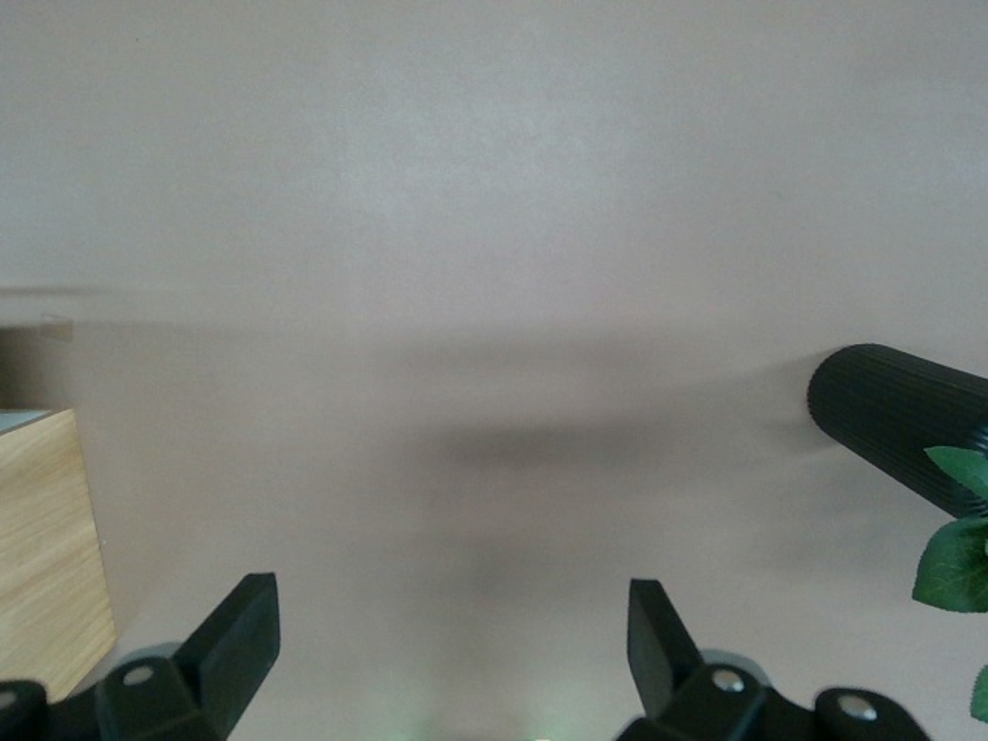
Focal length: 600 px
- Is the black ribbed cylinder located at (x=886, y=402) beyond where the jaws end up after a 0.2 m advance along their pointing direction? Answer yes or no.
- yes
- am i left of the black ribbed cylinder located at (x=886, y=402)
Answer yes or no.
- yes
